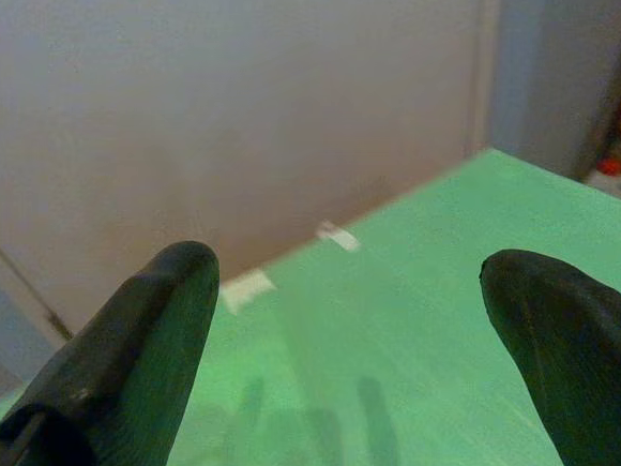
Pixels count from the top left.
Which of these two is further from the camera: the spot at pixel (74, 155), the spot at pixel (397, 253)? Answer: spot at pixel (74, 155)
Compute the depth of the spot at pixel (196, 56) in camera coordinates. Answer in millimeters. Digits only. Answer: 628
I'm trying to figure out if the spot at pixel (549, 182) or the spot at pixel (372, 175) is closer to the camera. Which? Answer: spot at pixel (549, 182)
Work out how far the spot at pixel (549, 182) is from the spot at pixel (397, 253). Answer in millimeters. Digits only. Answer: 192
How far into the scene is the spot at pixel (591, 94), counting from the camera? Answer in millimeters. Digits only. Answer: 920
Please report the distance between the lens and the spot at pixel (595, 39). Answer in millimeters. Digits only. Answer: 844
